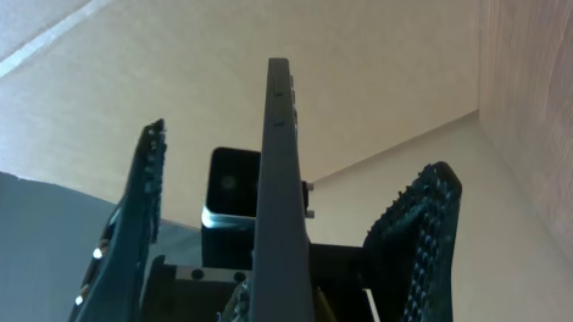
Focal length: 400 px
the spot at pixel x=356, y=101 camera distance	0.720 metres
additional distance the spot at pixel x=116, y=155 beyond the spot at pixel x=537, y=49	0.168 metres
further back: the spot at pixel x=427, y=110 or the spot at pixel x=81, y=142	The spot at pixel x=427, y=110
